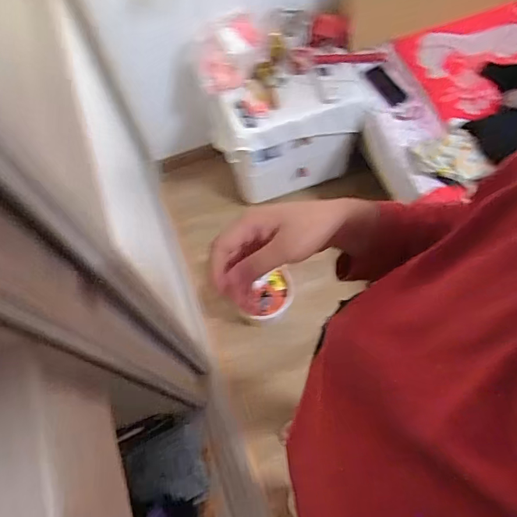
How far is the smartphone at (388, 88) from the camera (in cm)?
131.9
